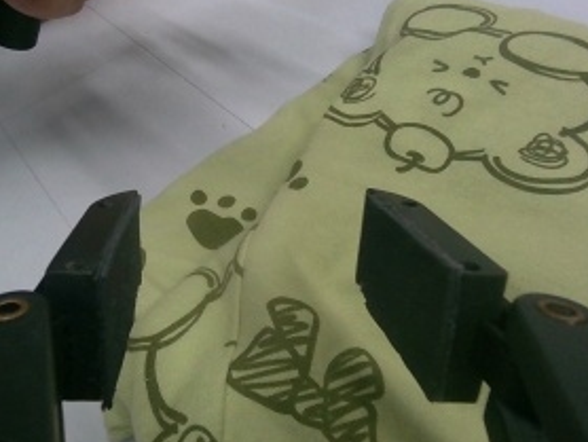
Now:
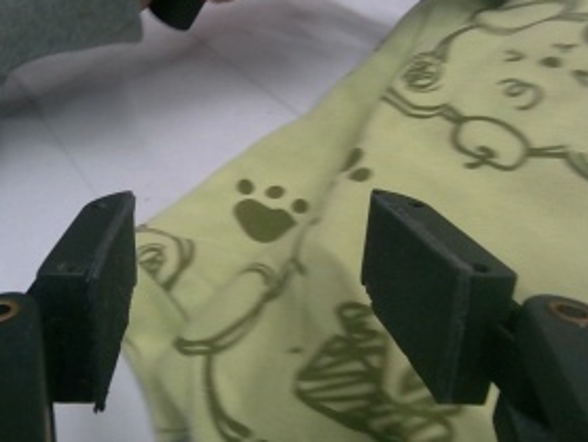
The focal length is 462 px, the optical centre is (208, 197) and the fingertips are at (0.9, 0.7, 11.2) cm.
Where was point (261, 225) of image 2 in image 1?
[210, 232]
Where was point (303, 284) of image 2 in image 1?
[241, 284]
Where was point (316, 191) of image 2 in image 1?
[262, 200]
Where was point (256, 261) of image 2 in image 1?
[203, 265]
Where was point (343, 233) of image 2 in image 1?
[280, 237]
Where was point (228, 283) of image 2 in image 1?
[175, 286]
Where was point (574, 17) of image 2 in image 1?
[490, 32]
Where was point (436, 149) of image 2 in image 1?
[370, 155]
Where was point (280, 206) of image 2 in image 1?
[230, 214]
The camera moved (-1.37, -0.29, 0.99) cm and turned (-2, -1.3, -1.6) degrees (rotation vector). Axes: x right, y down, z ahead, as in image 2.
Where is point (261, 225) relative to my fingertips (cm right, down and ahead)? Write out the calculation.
Match in image 1: (210, 232)
Lens distortion: small
Corrected for the turn = (210, 232) rotated by (2, 1.3, 1.6) degrees = (220, 216)
Disparity in x = 220 - 261 = -41 px
Pixels from centre = 220 - 208 = 12 px
Depth = (focal length * move right - pixels from centre * move ahead) / disparity = (462 * (-1.37) - 12 * 0.99) / (-41) = (-632.94 - 11.88) / (-41) = -644.82 / (-41) = 15.7 cm
Right of the camera = (x - centre x) * depth / focal length = (261 - 208) * 15.7 / 462 = 1.8 cm
Down from the camera = (y - centre y) * depth / focal length = (225 - 197) * 15.7 / 462 = 1.0 cm
From the fingertips = (right, down, depth) - fingertips = (1.8, 1.0, 15.7) - (0.9, 0.7, 11.2) = (0.9, 0.3, 4.5) cm
Between the fingers? no
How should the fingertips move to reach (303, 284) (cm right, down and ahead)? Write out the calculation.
Match in image 1: (241, 284)
Lens distortion: small
Corrected for the turn = (241, 284) rotated by (2, 1.3, 1.6) degrees = (249, 269)
Disparity in x = 249 - 303 = -54 px
Pixels from centre = 249 - 208 = 41 px
Depth = (focal length * move right - pixels from centre * move ahead) / disparity = (462 * (-1.37) - 41 * 0.99) / (-54) = (-632.94 - 40.59) / (-54) = -673.53 / (-54) = 12.5 cm
Right of the camera = (x - centre x) * depth / focal length = (303 - 208) * 12.5 / 462 = 2.6 cm
Down from the camera = (y - centre y) * depth / focal length = (284 - 197) * 12.5 / 462 = 2.4 cm
From the fingertips = (right, down, depth) - fingertips = (2.6, 2.4, 12.5) - (0.9, 0.7, 11.2) = (1.7, 1.7, 1.3) cm
Between the fingers? no
